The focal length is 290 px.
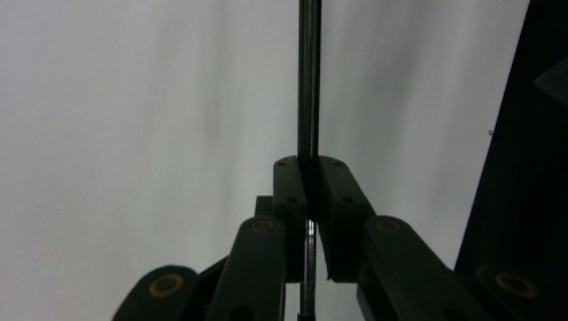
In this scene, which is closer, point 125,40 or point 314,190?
point 314,190

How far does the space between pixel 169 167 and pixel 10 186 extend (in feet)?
0.26

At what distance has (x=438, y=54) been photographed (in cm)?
16.9

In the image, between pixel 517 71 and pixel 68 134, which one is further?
pixel 517 71

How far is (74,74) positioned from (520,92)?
0.838 feet

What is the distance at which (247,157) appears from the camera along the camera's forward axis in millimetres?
162

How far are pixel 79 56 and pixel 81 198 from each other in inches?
2.90

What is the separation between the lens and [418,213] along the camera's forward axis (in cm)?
17.9

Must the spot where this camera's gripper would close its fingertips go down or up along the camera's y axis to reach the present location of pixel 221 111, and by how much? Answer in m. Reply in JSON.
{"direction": "up", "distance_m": 0.034}

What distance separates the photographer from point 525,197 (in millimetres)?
191

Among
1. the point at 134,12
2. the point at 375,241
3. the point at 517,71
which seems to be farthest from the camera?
the point at 517,71

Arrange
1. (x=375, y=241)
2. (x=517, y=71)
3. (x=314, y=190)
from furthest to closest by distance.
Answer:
1. (x=517, y=71)
2. (x=314, y=190)
3. (x=375, y=241)

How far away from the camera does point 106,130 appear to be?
15.2 centimetres

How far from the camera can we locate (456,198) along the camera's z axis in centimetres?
18.1

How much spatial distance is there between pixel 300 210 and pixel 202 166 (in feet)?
0.33

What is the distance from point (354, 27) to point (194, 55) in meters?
0.09

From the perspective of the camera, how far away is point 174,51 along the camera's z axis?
151 millimetres

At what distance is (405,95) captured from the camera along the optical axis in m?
0.17

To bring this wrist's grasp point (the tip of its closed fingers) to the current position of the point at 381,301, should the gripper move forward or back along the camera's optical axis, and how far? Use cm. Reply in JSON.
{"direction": "back", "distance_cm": 5.2}

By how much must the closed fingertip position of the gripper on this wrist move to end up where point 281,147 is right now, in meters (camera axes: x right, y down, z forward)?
(-0.011, -0.015, 0.051)

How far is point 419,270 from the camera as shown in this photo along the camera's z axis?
0.05 m

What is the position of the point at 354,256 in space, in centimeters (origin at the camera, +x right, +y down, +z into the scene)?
(1.8, 2.4, 7.4)

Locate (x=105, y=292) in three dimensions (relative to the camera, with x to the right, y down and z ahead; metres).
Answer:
(-0.100, 0.074, 0.161)

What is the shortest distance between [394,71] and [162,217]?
15.5cm

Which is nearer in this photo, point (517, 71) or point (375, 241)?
point (375, 241)

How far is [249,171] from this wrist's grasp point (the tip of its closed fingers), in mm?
58

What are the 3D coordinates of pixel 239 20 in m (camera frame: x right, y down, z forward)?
(-0.024, -0.074, 0.153)
